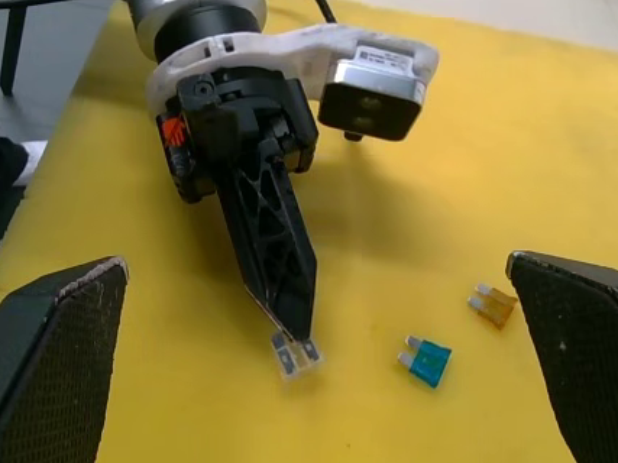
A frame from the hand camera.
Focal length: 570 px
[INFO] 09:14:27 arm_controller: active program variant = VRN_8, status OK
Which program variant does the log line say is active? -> The active program variant is VRN_8.
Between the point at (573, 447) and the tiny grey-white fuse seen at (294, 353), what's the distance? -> 0.147 metres
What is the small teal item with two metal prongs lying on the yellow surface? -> A blade fuse
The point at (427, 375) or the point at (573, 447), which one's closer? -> the point at (573, 447)
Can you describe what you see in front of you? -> A robot arm with a black gripper and a camera mounted on a white bracket reaches down to a yellow surface. Three small two-pronged fuses lie there: a clear or whitish one at the gripper's tip, a teal one and an orange-tan one. Dark gripper fingers show at the left and right edges of the view.
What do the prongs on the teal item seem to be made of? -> Metal
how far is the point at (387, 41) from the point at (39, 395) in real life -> 0.197 metres
